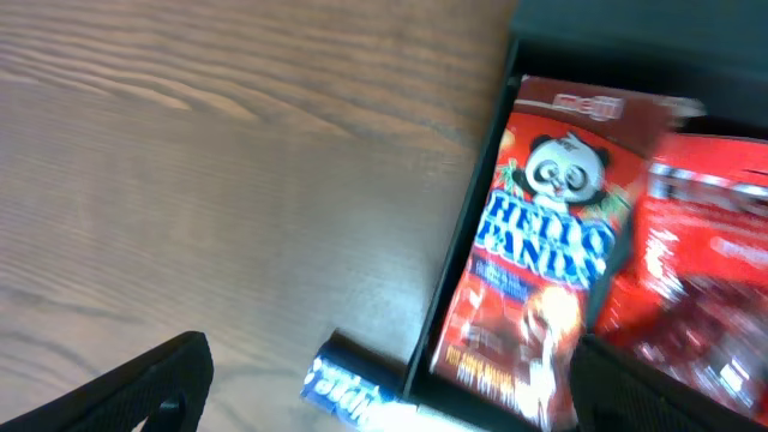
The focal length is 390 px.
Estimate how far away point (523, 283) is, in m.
0.166
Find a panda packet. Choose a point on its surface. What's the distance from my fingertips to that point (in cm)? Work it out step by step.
Where the fingertips would meet: at (383, 354), depth ≈ 9.5 cm
Panda packet: at (585, 130), depth ≈ 16.0 cm
Forward = object depth - fingertip depth = 16.0 - 9.5 = 6.5 cm
Right of the fingertips ≈ 8.3 cm
Down from the fingertips ≈ -7.0 cm
Distance = sqrt(forward^2 + right^2 + down^2) = sqrt(6.5^2 + 8.3^2 + (-7.0)^2) = 12.7 cm
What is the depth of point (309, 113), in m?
0.275
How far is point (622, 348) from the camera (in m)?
0.210
